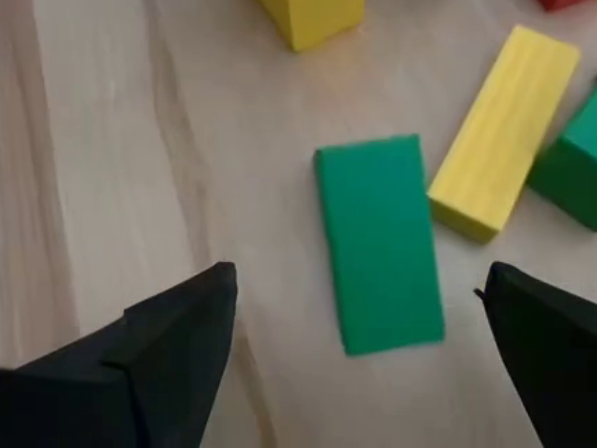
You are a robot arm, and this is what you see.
Question: On the screen, to get to the yellow bar, which vertical direction does the flat green block near (379,240) need to take?
[A] down
[B] up
Answer: B

Question: The flat green block near (379,240) is where the yellow bar has to end up. Which way does it move, left or right?
[A] right
[B] left
Answer: B

Question: If the gripper fingers can only open to 13 mm, is the yellow bar too wide to fit between them?
[A] No
[B] Yes
Answer: B

